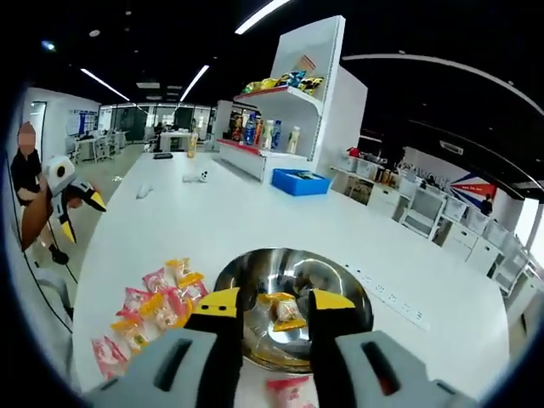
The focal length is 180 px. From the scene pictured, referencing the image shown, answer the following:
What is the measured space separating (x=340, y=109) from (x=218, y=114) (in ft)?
19.57

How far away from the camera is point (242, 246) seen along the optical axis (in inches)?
16.22

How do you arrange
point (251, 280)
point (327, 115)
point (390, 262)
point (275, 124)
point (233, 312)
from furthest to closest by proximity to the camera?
point (275, 124) > point (327, 115) > point (390, 262) > point (251, 280) > point (233, 312)

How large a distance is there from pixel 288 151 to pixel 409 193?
162.2cm

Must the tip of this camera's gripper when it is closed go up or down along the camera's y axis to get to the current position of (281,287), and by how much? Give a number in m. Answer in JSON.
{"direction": "down", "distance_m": 0.069}

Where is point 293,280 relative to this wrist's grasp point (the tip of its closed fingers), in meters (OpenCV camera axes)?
(0.008, 0.059, 0.124)

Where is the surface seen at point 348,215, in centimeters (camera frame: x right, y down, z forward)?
(30.1, 4.7, 75.2)

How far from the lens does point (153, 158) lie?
108.9 cm

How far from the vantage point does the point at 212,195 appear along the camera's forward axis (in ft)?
2.17

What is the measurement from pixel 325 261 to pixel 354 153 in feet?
8.66

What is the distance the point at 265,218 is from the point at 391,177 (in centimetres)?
221.2

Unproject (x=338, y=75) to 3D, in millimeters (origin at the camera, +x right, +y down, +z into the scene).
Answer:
(954, -2127, 2267)

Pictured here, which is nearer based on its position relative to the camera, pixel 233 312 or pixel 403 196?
pixel 233 312

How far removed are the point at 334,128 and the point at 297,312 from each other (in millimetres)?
2915

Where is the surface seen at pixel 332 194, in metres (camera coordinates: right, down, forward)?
(0.311, -0.063, 1.038)

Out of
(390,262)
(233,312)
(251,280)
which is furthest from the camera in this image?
(390,262)

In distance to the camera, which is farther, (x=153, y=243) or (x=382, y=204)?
(x=382, y=204)

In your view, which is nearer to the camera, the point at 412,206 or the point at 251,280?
the point at 251,280

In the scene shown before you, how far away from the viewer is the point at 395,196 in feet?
6.19

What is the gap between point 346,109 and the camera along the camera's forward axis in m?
2.64

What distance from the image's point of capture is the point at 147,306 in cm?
17.4

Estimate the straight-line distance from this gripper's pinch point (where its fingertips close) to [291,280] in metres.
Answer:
0.14

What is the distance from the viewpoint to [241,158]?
109.0 cm

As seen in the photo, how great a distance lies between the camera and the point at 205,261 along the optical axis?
33.2cm

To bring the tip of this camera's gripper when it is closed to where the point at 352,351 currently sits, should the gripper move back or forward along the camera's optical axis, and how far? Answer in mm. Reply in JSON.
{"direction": "back", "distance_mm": 83}

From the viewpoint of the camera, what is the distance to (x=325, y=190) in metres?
0.98

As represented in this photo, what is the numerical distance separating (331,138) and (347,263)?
104.97 inches
